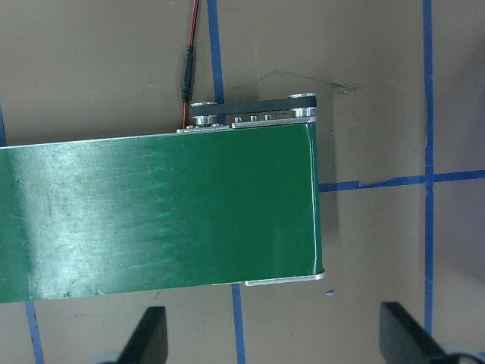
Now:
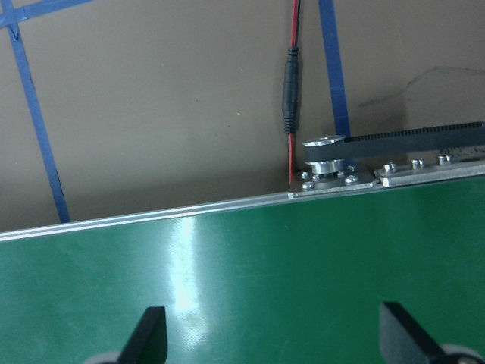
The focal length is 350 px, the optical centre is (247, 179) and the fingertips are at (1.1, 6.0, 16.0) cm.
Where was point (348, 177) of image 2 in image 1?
[214, 123]
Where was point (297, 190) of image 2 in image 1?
[182, 128]
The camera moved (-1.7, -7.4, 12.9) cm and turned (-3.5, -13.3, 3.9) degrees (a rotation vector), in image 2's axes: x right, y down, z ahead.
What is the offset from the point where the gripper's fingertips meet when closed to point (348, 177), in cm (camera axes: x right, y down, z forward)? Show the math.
Same point in image 1: (214, 123)
Lens distortion: small
Corrected for the turn = (214, 123) rotated by (3.5, 13.3, -3.9) degrees = (291, 100)
Disparity in y = 100 - 177 = -77 px
Pixels from centre = 100 - 179 = -79 px
Depth = (focal length * move down - pixels from centre * move ahead) / disparity = (350 * (-7.4) - (-79) * 12.9) / (-77) = (-2590 - (-1019.1)) / (-77) = -1570.9 / (-77) = 20.4 cm
Right of the camera = (x - centre x) * depth / focal length = (348 - 247) * 20.4 / 350 = 5.9 cm
Down from the camera = (y - centre y) * depth / focal length = (177 - 179) * 20.4 / 350 = -0.1 cm
Offset = (right, down, depth) - fingertips = (5.9, -0.1, 20.4) - (1.1, 6.0, 16.0) = (4.8, -6.1, 4.4) cm
Between the fingers? no
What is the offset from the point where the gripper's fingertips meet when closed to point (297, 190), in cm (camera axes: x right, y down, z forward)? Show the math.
Same point in image 1: (182, 128)
Lens distortion: small
Corrected for the turn = (182, 128) rotated by (3.5, 13.3, -3.9) degrees = (260, 109)
Disparity in y = 109 - 190 = -81 px
Pixels from centre = 109 - 179 = -70 px
Depth = (focal length * move down - pixels from centre * move ahead) / disparity = (350 * (-7.4) - (-70) * 12.9) / (-81) = (-2590 - (-903)) / (-81) = -1687 / (-81) = 20.8 cm
Right of the camera = (x - centre x) * depth / focal length = (297 - 247) * 20.8 / 350 = 3.0 cm
Down from the camera = (y - centre y) * depth / focal length = (190 - 179) * 20.8 / 350 = 0.7 cm
Offset = (right, down, depth) - fingertips = (3.0, 0.7, 20.8) - (1.1, 6.0, 16.0) = (1.9, -5.3, 4.8) cm
Between the fingers? no
